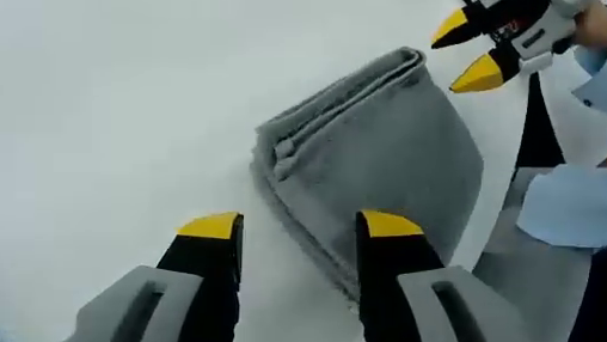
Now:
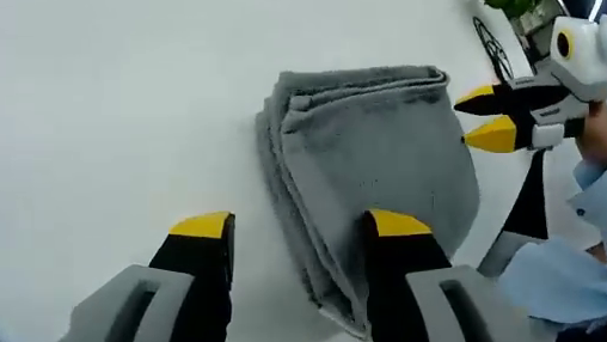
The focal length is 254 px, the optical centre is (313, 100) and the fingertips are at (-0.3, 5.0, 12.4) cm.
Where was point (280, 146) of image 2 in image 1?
[283, 189]
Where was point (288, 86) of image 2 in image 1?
[269, 138]
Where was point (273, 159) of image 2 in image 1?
[277, 200]
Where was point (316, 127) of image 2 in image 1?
[304, 164]
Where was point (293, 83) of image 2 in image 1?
[272, 133]
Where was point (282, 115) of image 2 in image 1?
[272, 165]
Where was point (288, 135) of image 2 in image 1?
[283, 182]
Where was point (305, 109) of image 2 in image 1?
[291, 153]
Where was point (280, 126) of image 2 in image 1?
[273, 174]
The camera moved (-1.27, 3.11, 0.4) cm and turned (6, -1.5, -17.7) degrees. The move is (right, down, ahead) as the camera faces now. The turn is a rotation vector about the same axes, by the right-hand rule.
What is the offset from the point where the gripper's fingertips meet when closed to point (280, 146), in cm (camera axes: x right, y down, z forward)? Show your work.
Match in image 1: (283, 189)
Lens distortion: small
With the camera's turn undone = (283, 189) rotated by (-6, 1.5, 17.7) degrees = (258, 206)
Shift in y = 206 − 146 = 60 px
Pixels from centre = 206 − 100 = 106 px
Depth = (focal length × move down − pixels from centre × move ahead) / shift = (254 × 3.11 − 106 × 0.4) / 60 = (789.94 − 42.4) / 60 = 747.54 / 60 = 12.5 cm
Right of the camera = (x − centre x) × depth / focal length = (280 − 313) × 12.5 / 254 = -1.6 cm
Down from the camera = (y − centre y) × depth / focal length = (146 − 100) × 12.5 / 254 = 2.3 cm
From the fingertips = (right, down, depth) − fingertips = (-1.6, 2.3, 12.5) − (-0.3, 5.0, 12.4) = (-1.3, -2.7, 0.1) cm
If I closed now, would that point be between the fingertips? no
